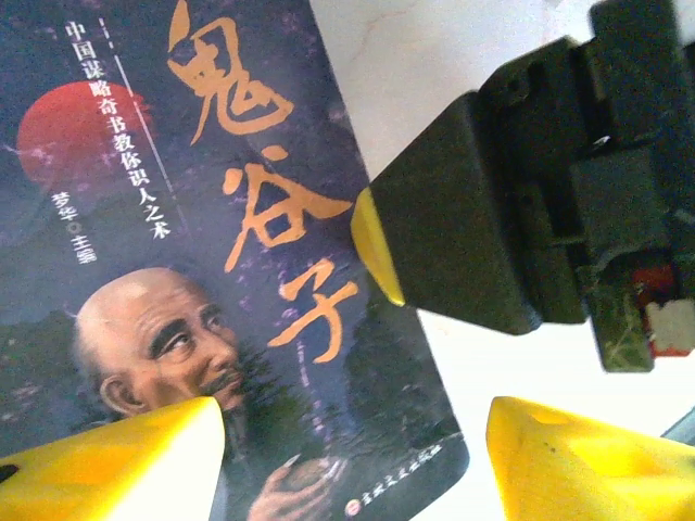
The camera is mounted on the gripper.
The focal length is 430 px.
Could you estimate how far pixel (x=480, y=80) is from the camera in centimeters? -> I'd estimate 21.3 cm.
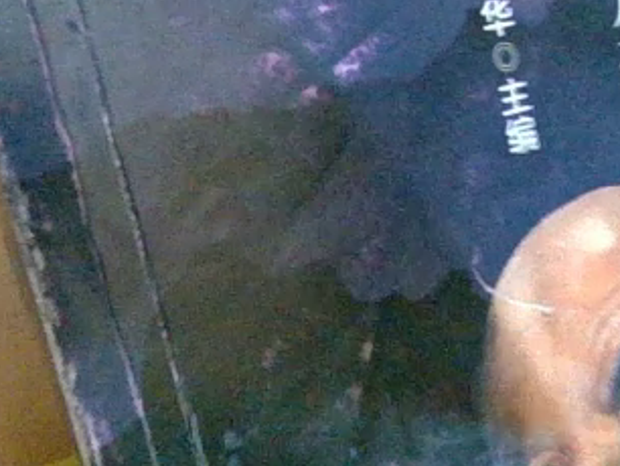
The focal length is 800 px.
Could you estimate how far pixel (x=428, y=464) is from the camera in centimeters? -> I'd estimate 9.0 cm.
